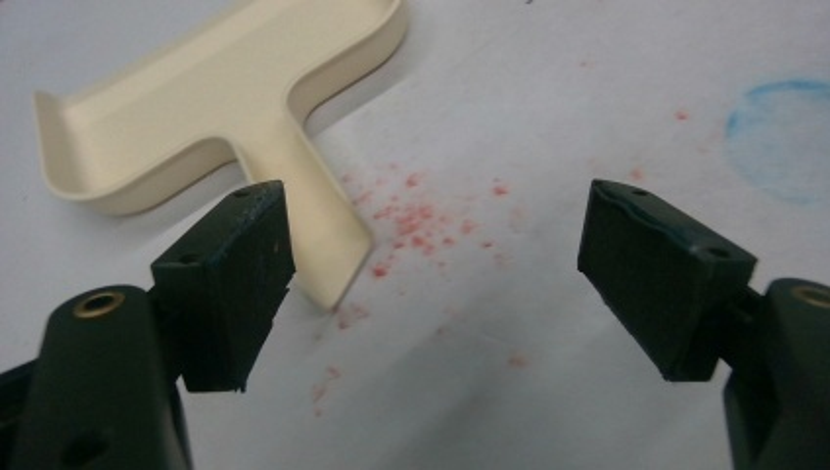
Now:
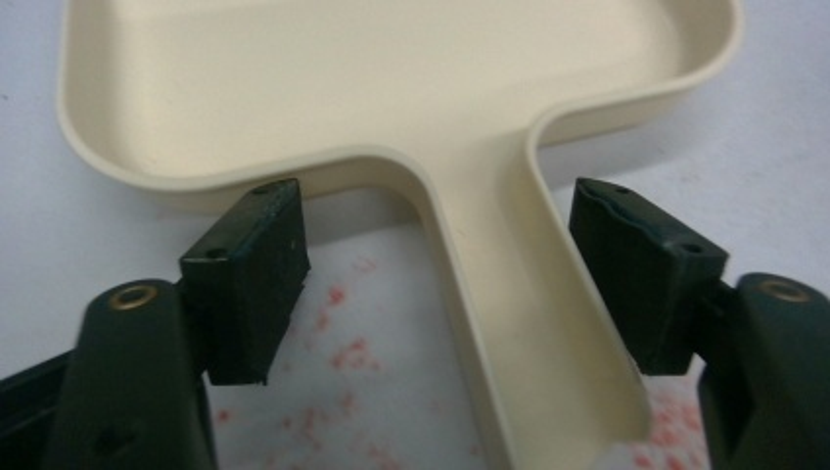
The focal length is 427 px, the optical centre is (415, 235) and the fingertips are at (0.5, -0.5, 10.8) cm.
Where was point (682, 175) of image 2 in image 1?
[411, 84]
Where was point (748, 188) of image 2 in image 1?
[452, 76]
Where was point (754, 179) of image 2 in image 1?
[456, 69]
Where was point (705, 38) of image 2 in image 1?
out of view
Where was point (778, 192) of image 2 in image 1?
[472, 70]
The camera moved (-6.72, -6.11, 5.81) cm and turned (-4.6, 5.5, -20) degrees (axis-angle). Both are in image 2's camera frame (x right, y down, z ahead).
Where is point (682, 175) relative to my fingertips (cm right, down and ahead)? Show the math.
In image 1: (411, 84)
Lens distortion: small
With the camera's turn undone = (411, 84) rotated by (4.6, -5.5, 20) degrees = (430, 46)
Disparity in x = 430 - 682 = -252 px
Pixels from centre = 430 - 415 = 15 px
Depth = (focal length * move right - pixels from centre * move ahead) / disparity = (427 * (-6.72) - 15 * 5.81) / (-252) = (-2869.44 - 87.15) / (-252) = -2956.59 / (-252) = 11.7 cm
Right of the camera = (x - centre x) * depth / focal length = (682 - 415) * 11.7 / 427 = 7.3 cm
Down from the camera = (y - centre y) * depth / focal length = (175 - 235) * 11.7 / 427 = -1.6 cm
Offset = (right, down, depth) - fingertips = (7.3, -1.6, 11.7) - (0.5, -0.5, 10.8) = (6.8, -1.1, 0.9) cm
Between the fingers? no
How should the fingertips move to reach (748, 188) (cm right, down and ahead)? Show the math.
In image 1: (452, 76)
Lens distortion: small
With the camera's turn undone = (452, 76) rotated by (4.6, -5.5, 20) degrees = (472, 54)
Disparity in x = 472 - 748 = -276 px
Pixels from centre = 472 - 415 = 57 px
Depth = (focal length * move right - pixels from centre * move ahead) / disparity = (427 * (-6.72) - 57 * 5.81) / (-276) = (-2869.44 - 331.17) / (-276) = -3200.61 / (-276) = 11.6 cm
Right of the camera ≈ 9.2 cm
Down from the camera ≈ -1.3 cm
Offset = (right, down, depth) - fingertips = (9.2, -1.3, 11.6) - (0.5, -0.5, 10.8) = (8.7, -0.8, 0.8) cm
Between the fingers? no
